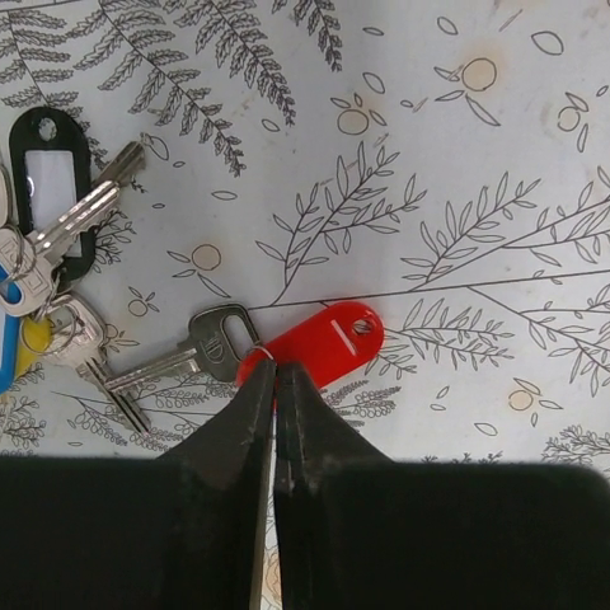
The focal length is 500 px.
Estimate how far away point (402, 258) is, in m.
0.142
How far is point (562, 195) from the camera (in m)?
0.134
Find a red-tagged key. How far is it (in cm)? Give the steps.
Location: (338, 339)
Edges: (295, 327), (327, 384)
Span in the image = sqrt((327 - 295)**2 + (384 - 327)**2) = 65 px
Physical span ~ 2.0 cm
Depth = focal length * physical span / span in the image = 500 * 2.0 / 65 = 15.4 cm
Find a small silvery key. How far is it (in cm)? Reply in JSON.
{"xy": [209, 352], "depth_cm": 15.5}
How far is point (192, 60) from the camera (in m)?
0.129
